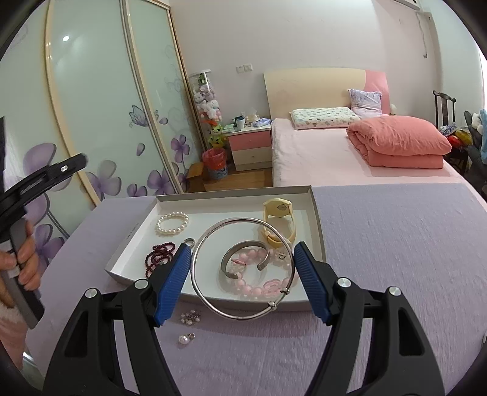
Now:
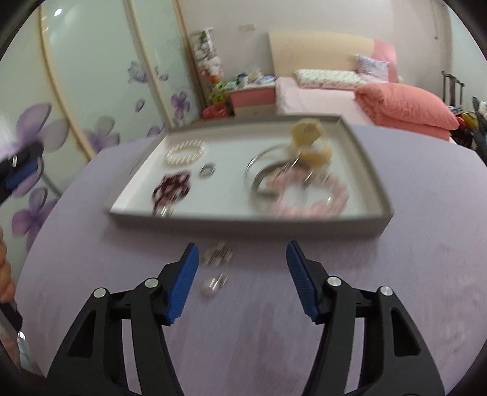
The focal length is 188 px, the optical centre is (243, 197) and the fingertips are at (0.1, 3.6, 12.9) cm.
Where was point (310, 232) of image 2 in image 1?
[260, 308]
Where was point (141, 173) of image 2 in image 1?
[136, 239]
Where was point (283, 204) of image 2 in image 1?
[242, 282]
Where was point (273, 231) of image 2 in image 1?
[228, 307]
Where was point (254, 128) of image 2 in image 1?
[231, 200]
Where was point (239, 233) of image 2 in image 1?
[205, 305]
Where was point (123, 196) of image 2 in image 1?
[121, 259]
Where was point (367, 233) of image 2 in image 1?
[307, 309]
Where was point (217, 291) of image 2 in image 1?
[188, 342]
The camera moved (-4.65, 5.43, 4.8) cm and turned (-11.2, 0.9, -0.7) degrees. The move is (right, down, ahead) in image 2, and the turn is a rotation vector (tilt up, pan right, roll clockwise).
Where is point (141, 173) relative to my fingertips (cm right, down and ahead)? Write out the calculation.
Match in image 1: (136, 239)
Lens distortion: too large to triangulate
Depth ≈ 27.8 cm
Right of the camera ≈ -16.8 cm
Down from the camera ≈ -4.0 cm
Offset = (right, down, depth) - fingertips = (-16.8, -4.0, 27.8) - (0.1, 3.6, 12.9) = (-16.9, -7.6, 14.9) cm
Between the fingers? no
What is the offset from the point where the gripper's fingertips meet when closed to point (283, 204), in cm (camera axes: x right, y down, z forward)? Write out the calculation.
Match in image 1: (242, 282)
Lens distortion: small
With the camera's turn undone = (242, 282) rotated by (11.2, -0.9, 0.7) degrees = (238, 241)
Parallax in x = 238 - 283 = -45 px
Pixels from centre = 238 - 243 = -5 px
Depth = (focal length * move right - pixels from centre * move ahead) / parallax = (188 * (-4.65) - (-5) * 4.8) / (-45) = (-874.2 - (-24)) / (-45) = -850.2 / (-45) = 18.9 cm
Right of the camera = (x - centre x) * depth / focal length = (283 - 243) * 18.9 / 188 = 4.0 cm
Down from the camera = (y - centre y) * depth / focal length = (204 - 197) * 18.9 / 188 = 0.7 cm
Offset = (right, down, depth) - fingertips = (4.0, 0.7, 18.9) - (0.1, 3.6, 12.9) = (3.9, -2.9, 6.0) cm
Between the fingers? no
